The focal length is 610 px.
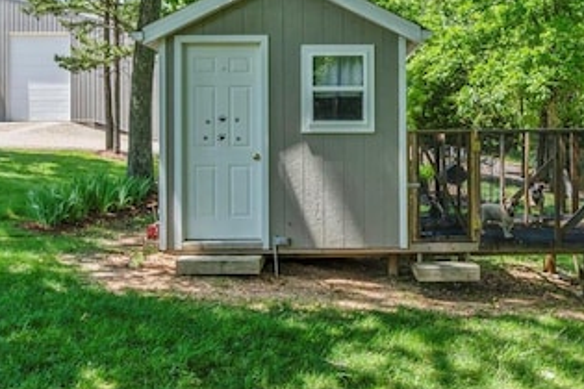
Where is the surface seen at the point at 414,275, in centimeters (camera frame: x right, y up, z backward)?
(121, -78, -601)

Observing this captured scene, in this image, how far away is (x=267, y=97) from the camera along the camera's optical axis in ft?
19.4

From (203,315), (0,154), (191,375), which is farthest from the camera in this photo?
(0,154)

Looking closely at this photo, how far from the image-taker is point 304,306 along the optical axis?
5.16m

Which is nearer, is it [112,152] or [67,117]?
[112,152]

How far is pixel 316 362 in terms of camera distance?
400 cm

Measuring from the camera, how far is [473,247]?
5.86 meters

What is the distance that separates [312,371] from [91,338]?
1474 millimetres

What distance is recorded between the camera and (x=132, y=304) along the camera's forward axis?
493cm

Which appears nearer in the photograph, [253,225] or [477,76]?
[253,225]

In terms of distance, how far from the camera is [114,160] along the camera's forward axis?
16.4 m

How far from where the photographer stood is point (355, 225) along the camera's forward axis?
19.7ft

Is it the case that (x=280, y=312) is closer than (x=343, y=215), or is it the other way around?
(x=280, y=312)

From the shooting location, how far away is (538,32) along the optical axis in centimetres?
1058

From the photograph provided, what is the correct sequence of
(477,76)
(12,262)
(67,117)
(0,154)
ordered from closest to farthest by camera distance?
(12,262) → (477,76) → (0,154) → (67,117)

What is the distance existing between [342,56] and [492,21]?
6443 mm

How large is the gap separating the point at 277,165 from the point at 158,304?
5.80 feet

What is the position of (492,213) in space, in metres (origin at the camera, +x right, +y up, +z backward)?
(2.19, -0.21, -6.54)

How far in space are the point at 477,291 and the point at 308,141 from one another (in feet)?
7.23

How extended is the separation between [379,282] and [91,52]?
13.5 m

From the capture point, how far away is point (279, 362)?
3982 millimetres

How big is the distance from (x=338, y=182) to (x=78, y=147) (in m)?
15.6

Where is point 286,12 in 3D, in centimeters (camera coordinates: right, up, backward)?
(-5, 178, -584)
